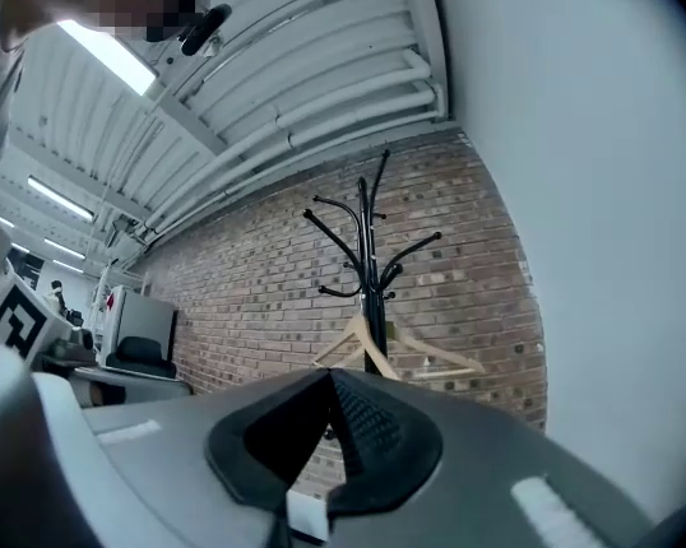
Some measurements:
Need depth of the spot at (418, 171) from the camera. Reply in plain English.
Answer:
The depth is 103.0 centimeters.
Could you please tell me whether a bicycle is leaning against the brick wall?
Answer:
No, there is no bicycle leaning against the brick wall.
ok so the spot at (179, 204) and the spot at (290, 112), which one is further away from the camera in this shot
Reply in plain English.
Answer:
It's the spot at (179, 204).
Tell me the distance between the camera and the spot at (259, 204). Reply in plain English.
Answer:
About 147.4 centimeters from the camera.
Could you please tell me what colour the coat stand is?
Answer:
The coat stand is black.
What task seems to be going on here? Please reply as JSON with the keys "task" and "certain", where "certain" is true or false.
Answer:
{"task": "handling wooden hangers at a coat stand", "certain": false}
Can you see whether the black metal coat rack at (365, 242) or the spot at (272, 255) is farther from the camera? Reply in plain English.
Answer:
The farther one is the spot at (272, 255).
